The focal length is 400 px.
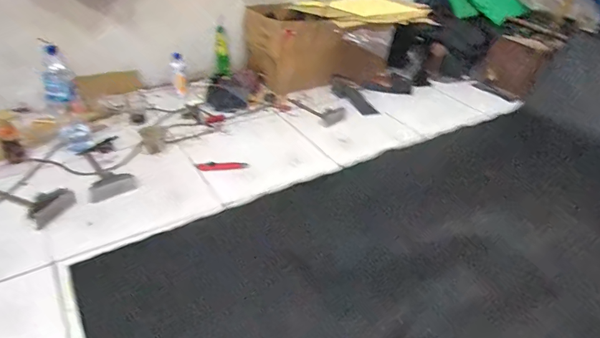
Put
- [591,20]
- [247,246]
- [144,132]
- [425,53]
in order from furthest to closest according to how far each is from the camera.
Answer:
[591,20] → [425,53] → [144,132] → [247,246]

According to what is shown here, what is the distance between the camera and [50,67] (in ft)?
3.85

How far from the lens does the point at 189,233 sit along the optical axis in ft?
3.39

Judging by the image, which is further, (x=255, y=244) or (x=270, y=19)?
(x=270, y=19)

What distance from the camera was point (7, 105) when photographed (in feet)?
4.49

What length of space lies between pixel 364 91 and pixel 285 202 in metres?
0.78

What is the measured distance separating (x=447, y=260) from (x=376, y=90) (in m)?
0.96

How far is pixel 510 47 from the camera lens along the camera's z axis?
2.03 metres

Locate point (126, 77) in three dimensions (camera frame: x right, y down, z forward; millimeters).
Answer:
(-630, -334, 1485)

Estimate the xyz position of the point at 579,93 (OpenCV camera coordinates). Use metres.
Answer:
(1.356, -0.367, 1.885)

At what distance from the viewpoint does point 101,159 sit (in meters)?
1.23

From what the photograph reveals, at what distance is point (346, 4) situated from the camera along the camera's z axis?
5.034 ft

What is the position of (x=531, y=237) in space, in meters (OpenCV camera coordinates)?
(0.637, 0.190, 1.082)

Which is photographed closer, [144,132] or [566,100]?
[144,132]

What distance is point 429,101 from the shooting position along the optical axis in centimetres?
171.8

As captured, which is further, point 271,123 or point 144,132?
point 271,123

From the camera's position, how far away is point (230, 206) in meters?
1.09

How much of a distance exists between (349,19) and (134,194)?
1.02m

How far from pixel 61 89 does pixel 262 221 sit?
2.365 feet

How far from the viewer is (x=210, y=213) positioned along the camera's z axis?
3.532 feet

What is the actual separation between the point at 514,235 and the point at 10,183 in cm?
138.8

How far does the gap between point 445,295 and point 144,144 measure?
976mm

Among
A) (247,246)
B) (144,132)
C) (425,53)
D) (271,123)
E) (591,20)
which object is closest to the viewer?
(247,246)
